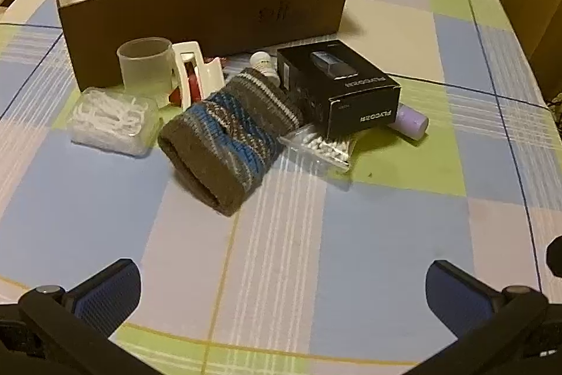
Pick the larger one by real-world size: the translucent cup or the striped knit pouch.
the striped knit pouch

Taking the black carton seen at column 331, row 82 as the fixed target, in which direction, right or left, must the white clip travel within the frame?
right

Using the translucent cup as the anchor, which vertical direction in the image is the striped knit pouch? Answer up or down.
down

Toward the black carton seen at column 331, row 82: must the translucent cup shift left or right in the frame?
right

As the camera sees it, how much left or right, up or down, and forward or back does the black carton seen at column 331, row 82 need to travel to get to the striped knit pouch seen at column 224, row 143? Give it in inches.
left by 3.9 in, down by 2.3 in, back by 0.7 in

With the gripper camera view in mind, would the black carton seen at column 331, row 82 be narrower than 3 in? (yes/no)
no

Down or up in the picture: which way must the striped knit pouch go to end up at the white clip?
up

